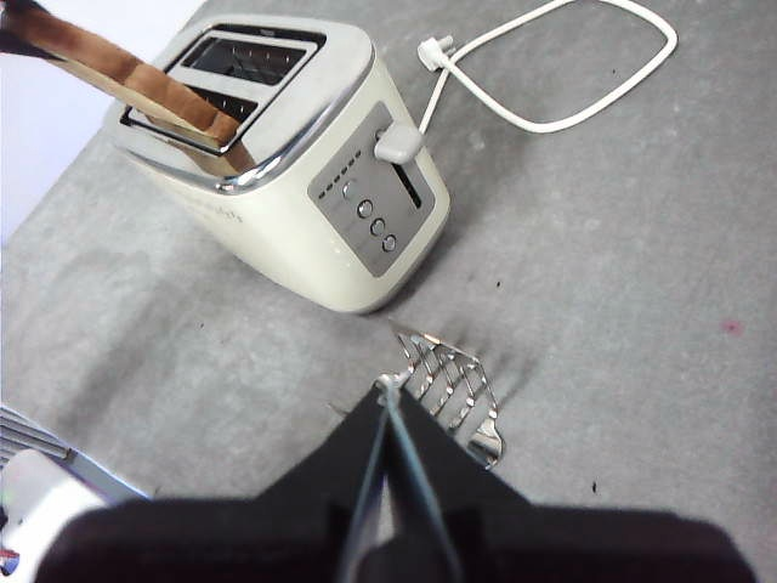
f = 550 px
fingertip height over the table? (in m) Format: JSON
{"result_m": 0.245}

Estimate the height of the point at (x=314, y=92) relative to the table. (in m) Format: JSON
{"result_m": 0.181}

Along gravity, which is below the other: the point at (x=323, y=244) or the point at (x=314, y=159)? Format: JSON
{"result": "point at (x=323, y=244)"}

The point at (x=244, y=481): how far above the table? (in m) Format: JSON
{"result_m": 0.000}

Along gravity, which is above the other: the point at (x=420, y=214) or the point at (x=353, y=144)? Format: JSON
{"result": "point at (x=353, y=144)"}

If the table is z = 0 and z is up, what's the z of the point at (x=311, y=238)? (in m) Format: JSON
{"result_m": 0.120}

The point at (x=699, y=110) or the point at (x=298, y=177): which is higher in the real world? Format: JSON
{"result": "point at (x=298, y=177)"}

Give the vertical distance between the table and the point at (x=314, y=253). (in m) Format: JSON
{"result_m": 0.106}

